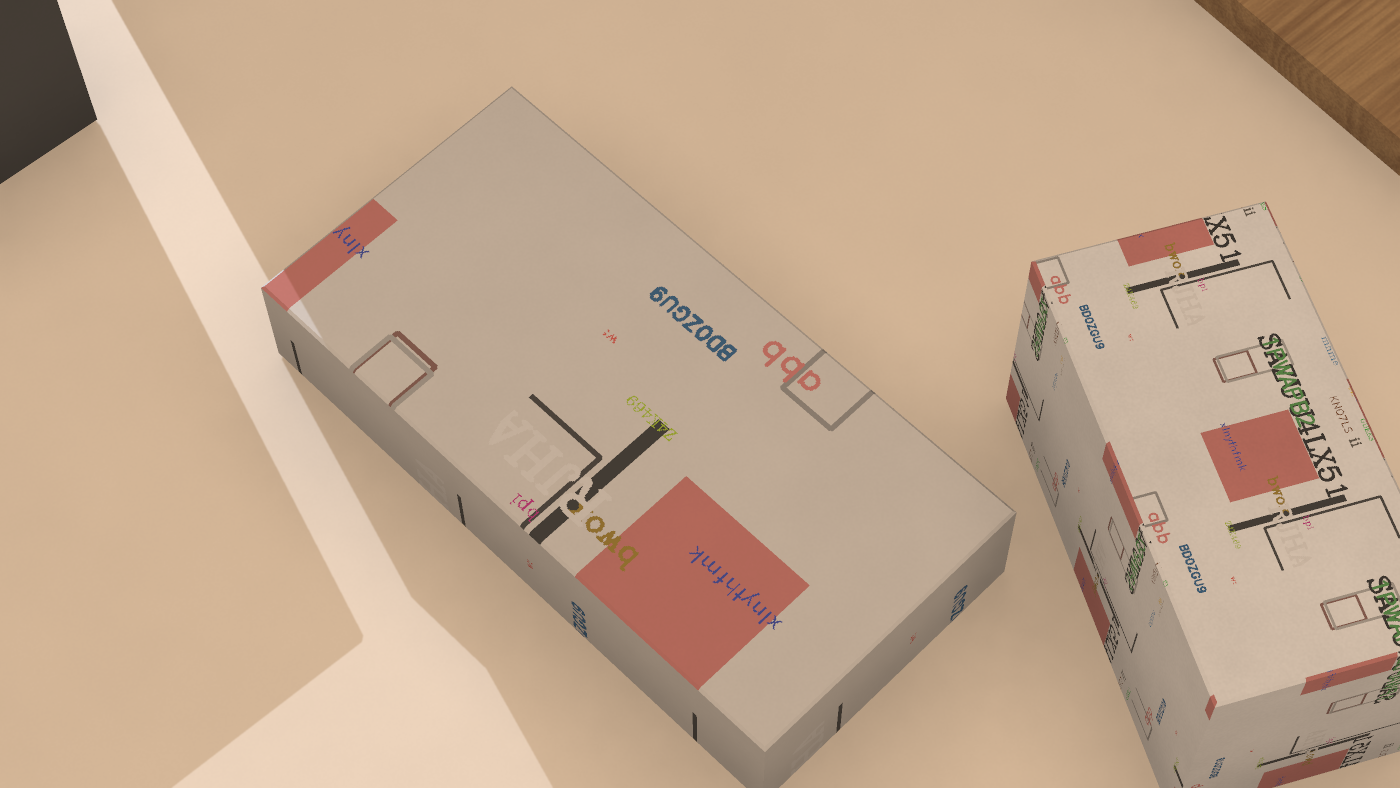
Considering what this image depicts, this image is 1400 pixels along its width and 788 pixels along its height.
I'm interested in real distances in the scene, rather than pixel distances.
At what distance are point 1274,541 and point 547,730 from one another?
0.624 feet

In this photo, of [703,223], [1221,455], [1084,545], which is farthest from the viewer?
[703,223]

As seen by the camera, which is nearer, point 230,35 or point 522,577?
point 522,577

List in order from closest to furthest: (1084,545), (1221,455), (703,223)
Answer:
(1221,455), (1084,545), (703,223)

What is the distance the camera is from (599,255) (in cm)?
74.7

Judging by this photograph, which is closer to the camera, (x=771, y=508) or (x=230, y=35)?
(x=771, y=508)

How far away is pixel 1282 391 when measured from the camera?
685 mm

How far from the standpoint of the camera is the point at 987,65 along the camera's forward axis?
0.820 m

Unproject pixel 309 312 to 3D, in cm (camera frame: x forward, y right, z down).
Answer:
(73.9, -10.2, -2.1)

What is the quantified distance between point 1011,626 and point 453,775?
0.490ft

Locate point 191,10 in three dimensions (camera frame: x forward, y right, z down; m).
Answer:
(0.831, -0.150, -0.113)

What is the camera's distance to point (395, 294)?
741 mm

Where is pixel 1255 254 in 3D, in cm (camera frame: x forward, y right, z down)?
(70.4, 13.9, -3.5)

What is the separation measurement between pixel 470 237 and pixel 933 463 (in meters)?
0.138

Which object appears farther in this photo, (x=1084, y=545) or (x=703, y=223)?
(x=703, y=223)

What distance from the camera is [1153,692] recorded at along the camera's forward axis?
2.278 feet

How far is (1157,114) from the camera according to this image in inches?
31.96

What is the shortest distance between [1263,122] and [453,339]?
247 millimetres

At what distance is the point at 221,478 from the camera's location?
0.756m

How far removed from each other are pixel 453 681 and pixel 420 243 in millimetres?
117

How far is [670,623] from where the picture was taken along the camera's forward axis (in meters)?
0.695

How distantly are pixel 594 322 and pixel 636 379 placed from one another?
0.067 feet

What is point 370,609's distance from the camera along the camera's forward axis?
73.7 centimetres
